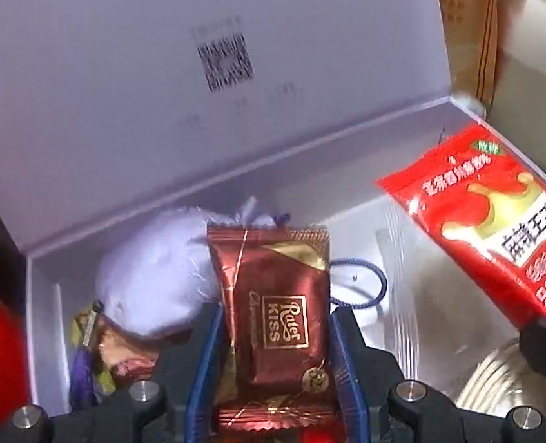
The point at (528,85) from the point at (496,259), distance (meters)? I'd say 0.135 m.
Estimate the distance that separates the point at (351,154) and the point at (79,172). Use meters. Best guess: 0.120 m.
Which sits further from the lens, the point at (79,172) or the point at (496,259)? The point at (79,172) sits farther back.
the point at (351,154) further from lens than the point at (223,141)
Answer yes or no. Yes.
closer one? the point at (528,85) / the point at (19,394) Closer: the point at (19,394)
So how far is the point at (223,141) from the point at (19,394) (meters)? I get 0.130 m.
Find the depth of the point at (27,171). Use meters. I'd estimate 0.133 m.
